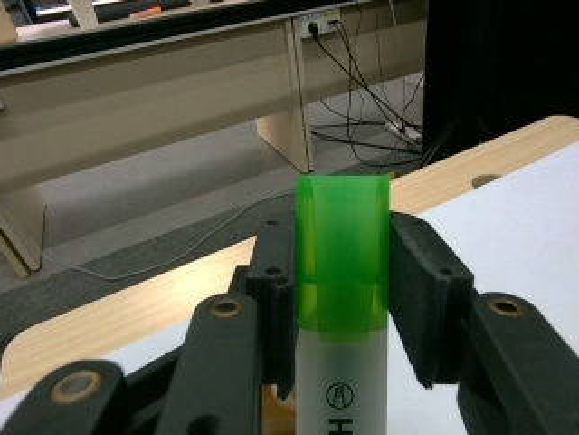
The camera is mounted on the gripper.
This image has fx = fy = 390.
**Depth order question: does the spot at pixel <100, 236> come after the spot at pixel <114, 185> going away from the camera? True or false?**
False

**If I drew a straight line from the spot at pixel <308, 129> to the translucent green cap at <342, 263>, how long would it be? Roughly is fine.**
1.7 meters

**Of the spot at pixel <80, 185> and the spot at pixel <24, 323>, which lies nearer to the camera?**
The spot at pixel <24, 323>

